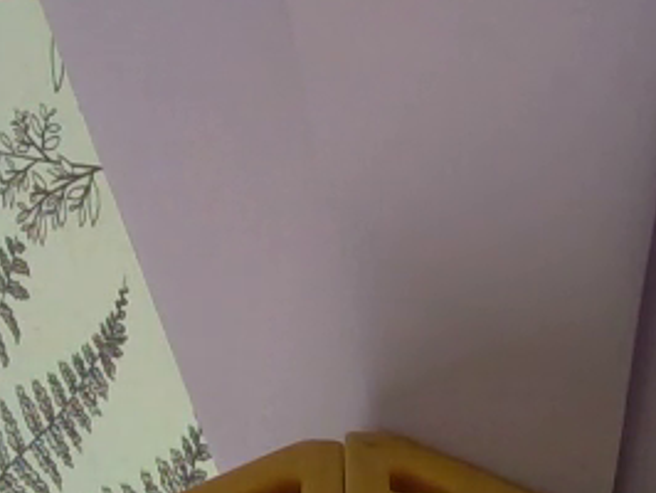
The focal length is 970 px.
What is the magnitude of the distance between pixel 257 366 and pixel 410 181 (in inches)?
1.17

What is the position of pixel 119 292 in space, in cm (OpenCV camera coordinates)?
(-2.5, 0.5, 12.0)

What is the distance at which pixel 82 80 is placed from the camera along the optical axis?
0.12 m

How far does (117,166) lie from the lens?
0.12 m

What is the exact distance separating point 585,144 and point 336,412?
0.128 ft

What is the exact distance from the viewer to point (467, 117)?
83 millimetres

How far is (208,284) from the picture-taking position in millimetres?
109

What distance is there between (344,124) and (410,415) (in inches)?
1.11

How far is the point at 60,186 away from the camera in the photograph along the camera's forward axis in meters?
0.12

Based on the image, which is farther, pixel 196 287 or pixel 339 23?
pixel 196 287

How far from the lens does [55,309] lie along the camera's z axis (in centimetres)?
12.9

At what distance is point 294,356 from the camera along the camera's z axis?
0.10 m

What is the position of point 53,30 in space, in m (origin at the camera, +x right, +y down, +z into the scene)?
(-0.035, -0.027, 0.120)

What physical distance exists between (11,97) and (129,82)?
0.03 metres

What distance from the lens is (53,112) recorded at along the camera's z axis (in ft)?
0.41

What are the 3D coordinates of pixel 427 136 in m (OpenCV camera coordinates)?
(0.009, -0.010, 0.086)

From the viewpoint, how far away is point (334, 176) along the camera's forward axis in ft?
0.31

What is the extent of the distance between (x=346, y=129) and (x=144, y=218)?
33 millimetres

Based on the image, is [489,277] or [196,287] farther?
[196,287]
